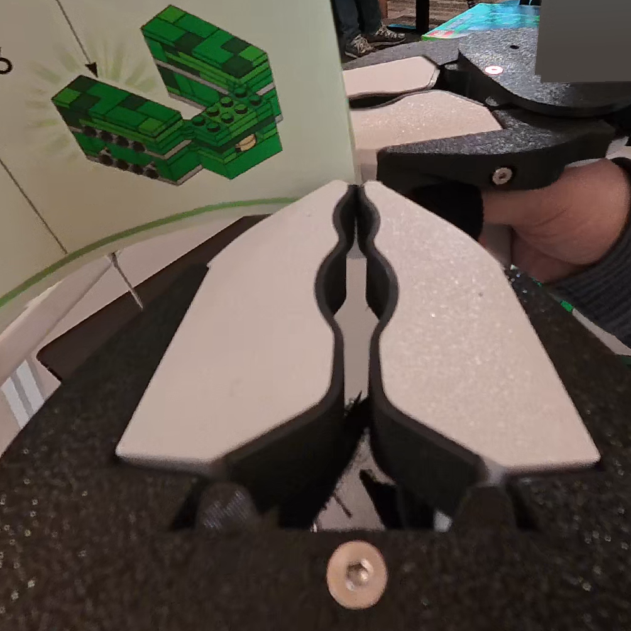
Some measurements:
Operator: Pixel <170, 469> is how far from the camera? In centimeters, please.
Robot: About 6.9 centimetres
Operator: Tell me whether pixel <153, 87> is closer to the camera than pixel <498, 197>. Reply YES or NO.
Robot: YES
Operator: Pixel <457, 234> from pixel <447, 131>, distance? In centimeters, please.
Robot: About 6.0 centimetres
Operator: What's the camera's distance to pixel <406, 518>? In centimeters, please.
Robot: About 27.6 centimetres
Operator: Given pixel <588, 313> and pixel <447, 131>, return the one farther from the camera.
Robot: Pixel <588, 313>
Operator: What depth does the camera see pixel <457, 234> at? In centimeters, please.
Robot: About 10.2 centimetres
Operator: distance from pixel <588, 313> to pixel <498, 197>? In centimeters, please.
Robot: About 8.7 centimetres
